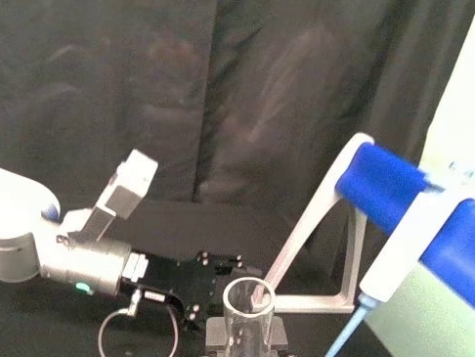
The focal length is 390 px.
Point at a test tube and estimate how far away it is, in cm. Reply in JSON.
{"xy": [247, 296], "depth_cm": 16.0}
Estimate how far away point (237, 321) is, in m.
0.152
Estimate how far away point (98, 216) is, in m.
0.333
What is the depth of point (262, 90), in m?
0.771
